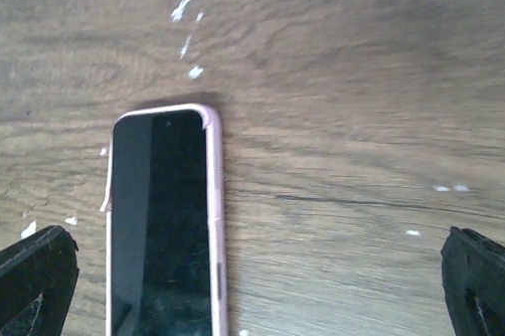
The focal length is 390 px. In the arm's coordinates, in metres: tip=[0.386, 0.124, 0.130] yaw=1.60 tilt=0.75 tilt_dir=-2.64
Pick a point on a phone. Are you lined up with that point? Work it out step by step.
Phone: at (164, 198)
Going straight down, the gripper lands at: (345, 223)
Error right in the image: about -0.101 m
Error up in the image: about 0.011 m
Image right, in the arm's axes = (cos(yaw), sin(yaw)) = (cos(1.60), sin(1.60)) = (-0.029, 1.000)
Image up, in the arm's axes = (-sin(yaw), cos(yaw)) = (-1.000, -0.029)
Move = error right * image right + error up * image up = -0.101 * (-0.029, 1.000) + 0.011 * (-1.000, -0.029) = (-0.008, -0.101) m
New position = tip + move = (0.386, 0.124) + (-0.008, -0.101) = (0.378, 0.023) m
Length of the move = sqrt((-0.008)^2 + (-0.101)^2) = 0.101 m
Lined up (within 0.02 m)? 0.101 >= 0.02, so no
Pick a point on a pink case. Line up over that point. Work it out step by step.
Pink case: at (208, 115)
Going straight down, the gripper lands at: (345, 223)
Error right in the image: about -0.072 m
Error up in the image: about 0.057 m
Image right, in the arm's axes = (cos(yaw), sin(yaw)) = (cos(1.60), sin(1.60)) = (-0.029, 1.000)
Image up, in the arm's axes = (-sin(yaw), cos(yaw)) = (-1.000, -0.029)
Move = error right * image right + error up * image up = -0.072 * (-0.029, 1.000) + 0.057 * (-1.000, -0.029) = (-0.055, -0.074) m
New position = tip + move = (0.386, 0.124) + (-0.055, -0.074) = (0.331, 0.050) m
Length of the move = sqrt((-0.055)^2 + (-0.074)^2) = 0.092 m
Lined up before the move (within 0.02 m)? 0.092 >= 0.02, so no
